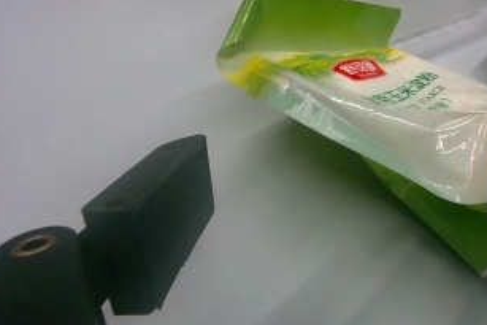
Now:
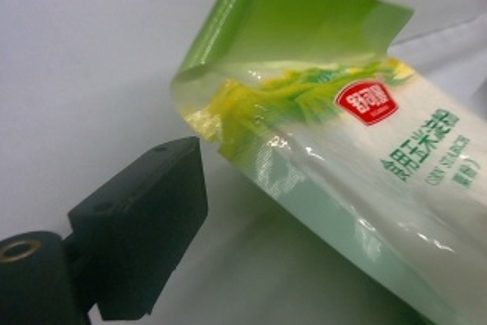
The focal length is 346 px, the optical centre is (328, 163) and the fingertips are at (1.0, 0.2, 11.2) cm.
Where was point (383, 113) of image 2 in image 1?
[371, 76]
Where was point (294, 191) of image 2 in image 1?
[301, 110]
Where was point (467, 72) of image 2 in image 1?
[467, 54]
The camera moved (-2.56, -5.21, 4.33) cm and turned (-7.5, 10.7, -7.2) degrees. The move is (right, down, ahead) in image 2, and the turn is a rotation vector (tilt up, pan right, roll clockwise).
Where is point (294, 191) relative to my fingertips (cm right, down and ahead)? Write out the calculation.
In image 1: (301, 110)
Lens distortion: small
With the camera's turn undone = (301, 110) rotated by (7.5, -10.7, 7.2) degrees = (243, 53)
Disparity in y = 53 - 191 = -138 px
Pixels from centre = 53 - 163 = -110 px
Depth = (focal length · move down - pixels from centre · move ahead) / disparity = (346 · (-5.21) - (-110) · 4.33) / (-138) = (-1802.66 - (-476.3)) / (-138) = -1326.36 / (-138) = 9.6 cm
Right of the camera = (x - centre x) · depth / focal length = (294 - 328) · 9.6 / 346 = -0.9 cm
Down from the camera = (y - centre y) · depth / focal length = (191 - 163) · 9.6 / 346 = 0.8 cm
Offset = (right, down, depth) - fingertips = (-0.9, 0.8, 9.6) - (1.0, 0.2, 11.2) = (-1.9, 0.6, -1.6) cm
Between the fingers? yes
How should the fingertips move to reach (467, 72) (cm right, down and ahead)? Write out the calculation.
In image 1: (467, 54)
Lens distortion: small
With the camera's turn undone = (467, 54) rotated by (7.5, -10.7, 7.2) degrees = (416, 25)
Disparity in x = 416 - 467 = -51 px
Pixels from centre = 416 - 328 = 88 px
Depth = (focal length · move right - pixels from centre · move ahead) / disparity = (346 · (-2.56) - 88 · 4.33) / (-51) = (-885.76 - 381.04) / (-51) = -1266.8 / (-51) = 24.8 cm
Right of the camera ≈ 10.1 cm
Down from the camera ≈ -6.7 cm
Offset = (right, down, depth) - fingertips = (10.1, -6.7, 24.8) - (1.0, 0.2, 11.2) = (9.1, -6.9, 13.6) cm
Between the fingers? no
